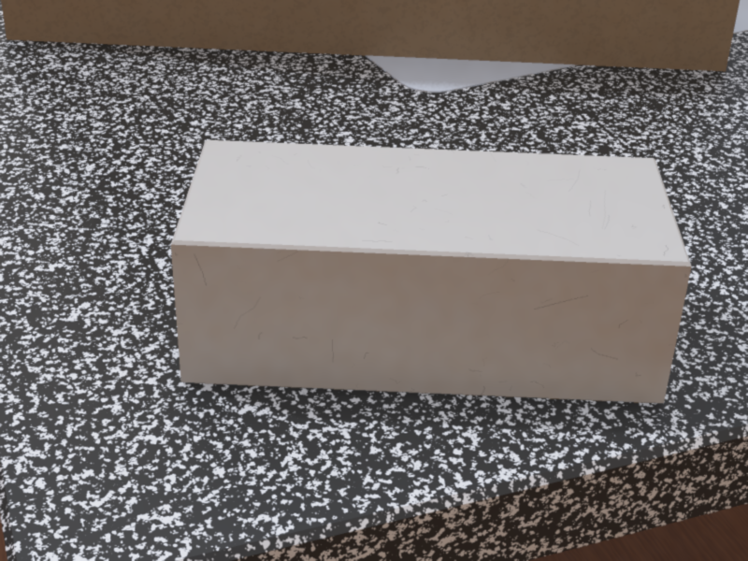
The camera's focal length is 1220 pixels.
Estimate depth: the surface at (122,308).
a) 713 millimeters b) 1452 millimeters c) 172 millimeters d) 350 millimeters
d
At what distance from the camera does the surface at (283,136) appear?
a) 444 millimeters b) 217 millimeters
a
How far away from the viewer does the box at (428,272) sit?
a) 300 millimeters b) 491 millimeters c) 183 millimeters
a
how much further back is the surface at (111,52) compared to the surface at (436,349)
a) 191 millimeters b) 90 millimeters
a
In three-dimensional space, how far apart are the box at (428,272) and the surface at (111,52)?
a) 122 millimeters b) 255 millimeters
b
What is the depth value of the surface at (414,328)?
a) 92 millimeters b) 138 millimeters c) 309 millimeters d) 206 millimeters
c
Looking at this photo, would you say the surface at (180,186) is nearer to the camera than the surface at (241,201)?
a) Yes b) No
b
